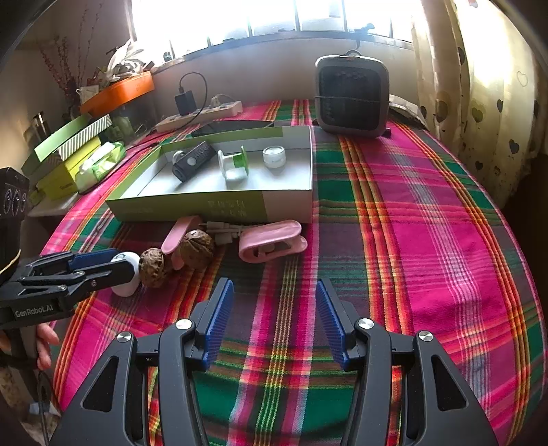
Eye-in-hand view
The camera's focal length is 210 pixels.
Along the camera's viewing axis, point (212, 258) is 0.162 meters out.
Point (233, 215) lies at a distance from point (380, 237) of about 0.127 meters.
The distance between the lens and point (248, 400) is 0.091 meters.
